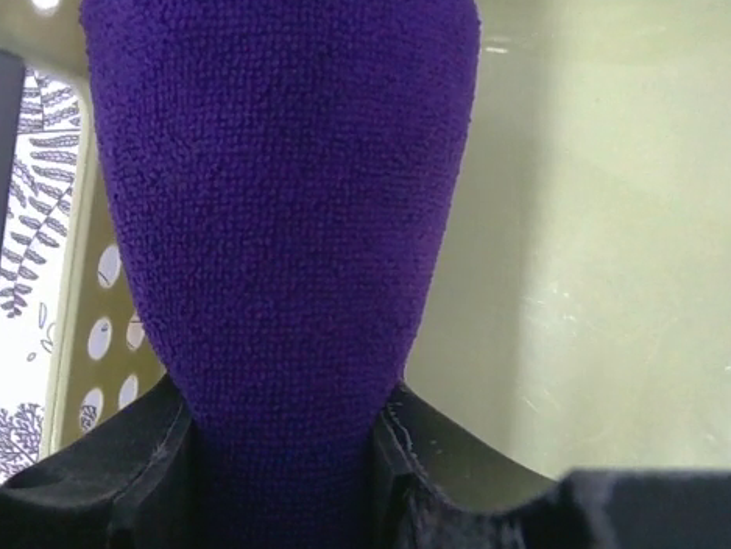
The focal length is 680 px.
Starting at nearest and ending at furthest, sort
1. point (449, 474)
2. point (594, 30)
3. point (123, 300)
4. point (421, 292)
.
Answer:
point (449, 474) → point (421, 292) → point (123, 300) → point (594, 30)

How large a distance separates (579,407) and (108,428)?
0.359 feet

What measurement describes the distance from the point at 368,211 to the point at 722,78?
0.10 m

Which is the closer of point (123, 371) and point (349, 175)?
point (349, 175)

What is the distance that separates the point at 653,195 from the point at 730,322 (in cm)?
3.2

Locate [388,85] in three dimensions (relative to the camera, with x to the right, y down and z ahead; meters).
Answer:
(0.003, -0.025, 0.091)

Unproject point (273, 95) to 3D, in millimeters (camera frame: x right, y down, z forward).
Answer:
(-12, -23, 85)

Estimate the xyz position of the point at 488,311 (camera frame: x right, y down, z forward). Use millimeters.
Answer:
(28, 8, 160)

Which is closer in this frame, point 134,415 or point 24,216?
point 134,415

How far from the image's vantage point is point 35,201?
0.564 ft

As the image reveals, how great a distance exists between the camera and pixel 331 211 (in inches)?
3.59

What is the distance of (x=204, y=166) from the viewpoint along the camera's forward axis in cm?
8.7

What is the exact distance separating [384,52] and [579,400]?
0.10m

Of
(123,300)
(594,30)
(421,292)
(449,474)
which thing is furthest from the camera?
(594,30)

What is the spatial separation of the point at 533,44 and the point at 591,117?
0.068 ft

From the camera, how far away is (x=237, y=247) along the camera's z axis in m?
0.09

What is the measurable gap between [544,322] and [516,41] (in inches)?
2.50

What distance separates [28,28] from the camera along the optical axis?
0.09 m

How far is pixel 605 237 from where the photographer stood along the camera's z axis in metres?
0.16

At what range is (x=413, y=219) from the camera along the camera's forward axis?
0.10 meters

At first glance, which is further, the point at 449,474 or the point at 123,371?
the point at 123,371

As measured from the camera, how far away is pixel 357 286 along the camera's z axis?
9.6cm

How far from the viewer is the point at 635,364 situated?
0.518 feet
